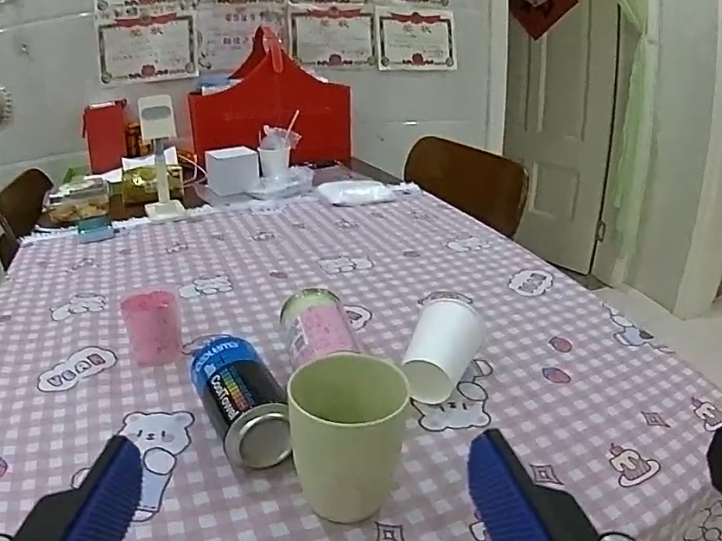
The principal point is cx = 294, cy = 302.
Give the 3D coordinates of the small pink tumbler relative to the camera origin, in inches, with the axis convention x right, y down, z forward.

(-6.1, 1.0, 20.8)

